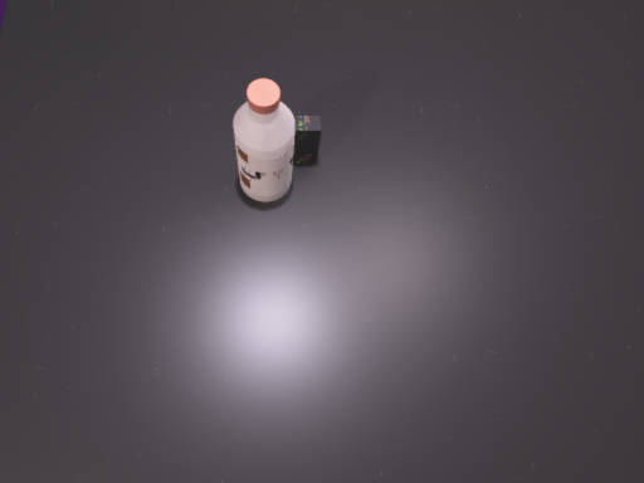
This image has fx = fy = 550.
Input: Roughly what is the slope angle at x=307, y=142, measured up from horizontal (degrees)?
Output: 90°
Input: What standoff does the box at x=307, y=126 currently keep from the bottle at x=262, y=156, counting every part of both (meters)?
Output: 0.008 metres
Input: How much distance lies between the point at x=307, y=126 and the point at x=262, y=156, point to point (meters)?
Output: 0.081 metres
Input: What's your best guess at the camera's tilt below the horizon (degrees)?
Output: 69°
